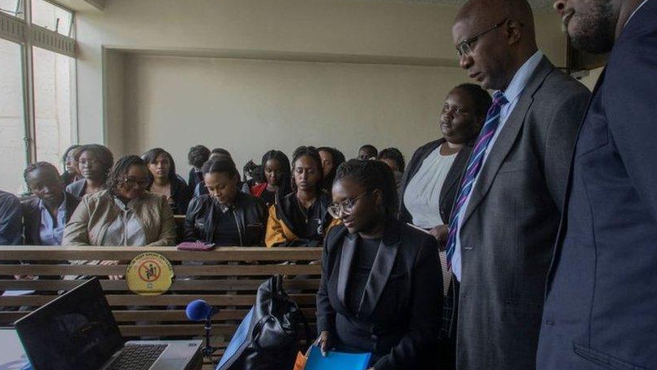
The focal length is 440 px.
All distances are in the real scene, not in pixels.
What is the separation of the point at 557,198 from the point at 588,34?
399 mm

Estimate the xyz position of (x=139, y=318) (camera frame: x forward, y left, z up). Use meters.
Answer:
(2.05, 0.86, -0.61)

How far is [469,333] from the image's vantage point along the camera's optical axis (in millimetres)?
1157

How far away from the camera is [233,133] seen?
6.74 metres

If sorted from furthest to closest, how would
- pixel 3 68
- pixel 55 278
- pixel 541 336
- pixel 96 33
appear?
pixel 96 33, pixel 3 68, pixel 55 278, pixel 541 336

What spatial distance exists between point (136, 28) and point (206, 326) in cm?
529

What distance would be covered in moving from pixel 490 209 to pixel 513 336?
33cm

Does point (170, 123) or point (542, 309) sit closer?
point (542, 309)

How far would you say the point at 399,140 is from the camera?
6926 millimetres

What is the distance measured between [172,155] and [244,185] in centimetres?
257

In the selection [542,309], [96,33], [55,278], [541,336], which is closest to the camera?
[541,336]

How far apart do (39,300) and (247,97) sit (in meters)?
5.01

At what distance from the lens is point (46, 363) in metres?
1.20

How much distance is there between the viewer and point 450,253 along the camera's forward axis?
140 cm

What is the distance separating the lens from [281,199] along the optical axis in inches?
126

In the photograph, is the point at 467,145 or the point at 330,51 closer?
the point at 467,145

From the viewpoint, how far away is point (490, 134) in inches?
51.0

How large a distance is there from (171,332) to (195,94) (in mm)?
5190

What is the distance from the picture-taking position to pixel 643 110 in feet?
1.81

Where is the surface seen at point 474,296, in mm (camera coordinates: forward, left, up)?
(1143, -390, -298)

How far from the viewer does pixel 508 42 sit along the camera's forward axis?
4.05ft

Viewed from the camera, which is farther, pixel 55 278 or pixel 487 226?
pixel 55 278

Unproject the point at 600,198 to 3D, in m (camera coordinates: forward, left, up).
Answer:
(0.68, -0.44, -0.02)
